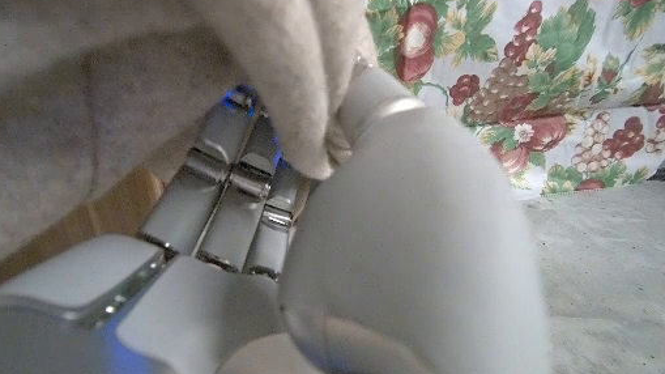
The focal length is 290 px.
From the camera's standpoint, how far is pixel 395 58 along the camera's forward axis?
467 mm

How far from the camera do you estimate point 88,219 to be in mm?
351

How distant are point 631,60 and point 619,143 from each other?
0.125 meters

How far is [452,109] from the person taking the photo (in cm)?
50.9

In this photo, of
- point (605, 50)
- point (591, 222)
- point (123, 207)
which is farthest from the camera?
point (591, 222)

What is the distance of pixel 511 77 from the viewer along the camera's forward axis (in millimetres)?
482

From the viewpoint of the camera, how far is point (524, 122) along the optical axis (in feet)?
1.718

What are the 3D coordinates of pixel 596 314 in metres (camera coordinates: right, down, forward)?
(0.376, 0.170, 0.449)

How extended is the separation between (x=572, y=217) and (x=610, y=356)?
385 millimetres

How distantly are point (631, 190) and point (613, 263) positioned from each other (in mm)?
403

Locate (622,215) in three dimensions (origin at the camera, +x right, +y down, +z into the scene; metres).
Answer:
(0.644, 0.060, 0.717)

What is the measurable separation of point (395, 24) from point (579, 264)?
0.502m

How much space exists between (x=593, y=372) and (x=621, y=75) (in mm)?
397

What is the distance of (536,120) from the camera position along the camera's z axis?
20.56 inches

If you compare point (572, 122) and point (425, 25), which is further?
point (572, 122)

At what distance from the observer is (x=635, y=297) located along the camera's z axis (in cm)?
48.6

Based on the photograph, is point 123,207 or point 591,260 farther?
point 591,260

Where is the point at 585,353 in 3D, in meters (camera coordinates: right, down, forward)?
(0.316, 0.195, 0.390)

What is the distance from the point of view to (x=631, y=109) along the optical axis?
0.517 meters

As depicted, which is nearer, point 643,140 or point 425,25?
point 425,25

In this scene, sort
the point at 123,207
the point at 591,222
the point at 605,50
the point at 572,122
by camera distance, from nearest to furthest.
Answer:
the point at 123,207
the point at 605,50
the point at 572,122
the point at 591,222

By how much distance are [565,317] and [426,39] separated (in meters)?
0.420

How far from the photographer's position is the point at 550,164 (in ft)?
1.797
